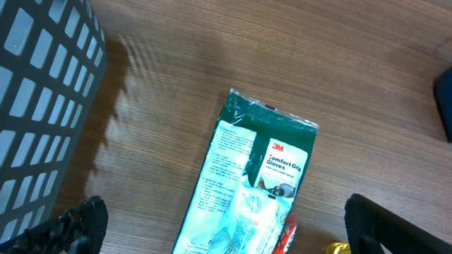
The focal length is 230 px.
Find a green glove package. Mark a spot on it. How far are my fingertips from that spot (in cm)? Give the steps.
Where the fingertips would meet: at (224, 208), depth ≈ 9.5 cm
Green glove package: at (259, 150), depth ≈ 30.0 cm
Ahead = object depth − fingertip depth = 30.0 − 9.5 = 20.5 cm
Right of the fingertips ≈ 4.4 cm
Down from the fingertips ≈ -0.3 cm
Total distance = √(ahead² + right² + down²) = √(20.5² + 4.4² + (-0.3)²) = 21.0 cm
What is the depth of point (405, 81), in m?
0.363
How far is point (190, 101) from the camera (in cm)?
31.3
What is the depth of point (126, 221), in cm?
28.4
